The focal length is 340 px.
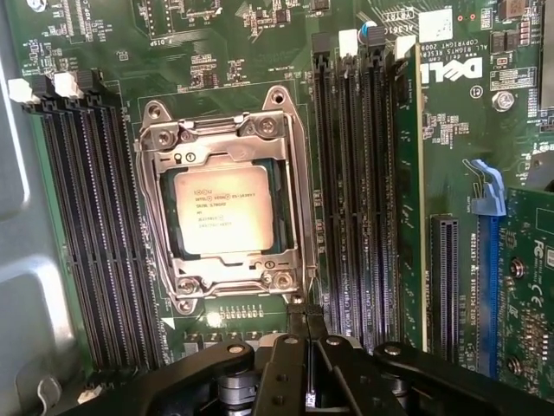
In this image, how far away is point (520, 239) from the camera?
0.13 metres

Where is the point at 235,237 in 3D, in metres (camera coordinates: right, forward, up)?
(-0.019, 0.153, -0.011)

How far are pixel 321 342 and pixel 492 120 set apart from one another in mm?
115

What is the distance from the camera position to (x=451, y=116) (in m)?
0.14

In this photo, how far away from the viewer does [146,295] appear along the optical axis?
0.17 metres

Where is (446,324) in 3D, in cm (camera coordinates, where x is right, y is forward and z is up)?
(7.7, 15.5, -5.1)

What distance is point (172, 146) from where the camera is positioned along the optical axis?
15.0 centimetres

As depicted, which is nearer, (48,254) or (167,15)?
(167,15)

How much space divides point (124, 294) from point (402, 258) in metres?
0.13

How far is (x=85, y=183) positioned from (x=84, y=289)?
0.179 ft

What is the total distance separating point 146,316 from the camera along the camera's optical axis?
0.17 metres

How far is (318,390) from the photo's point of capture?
11.3 cm

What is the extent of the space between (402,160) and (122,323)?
15.4 cm

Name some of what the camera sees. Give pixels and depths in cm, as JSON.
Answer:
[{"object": "cpu cover", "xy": [221, 150], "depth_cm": 14.7}]

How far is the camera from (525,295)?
125 mm

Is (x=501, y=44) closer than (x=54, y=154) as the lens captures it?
Yes

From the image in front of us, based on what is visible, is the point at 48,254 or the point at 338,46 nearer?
the point at 338,46

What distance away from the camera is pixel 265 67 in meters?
0.15
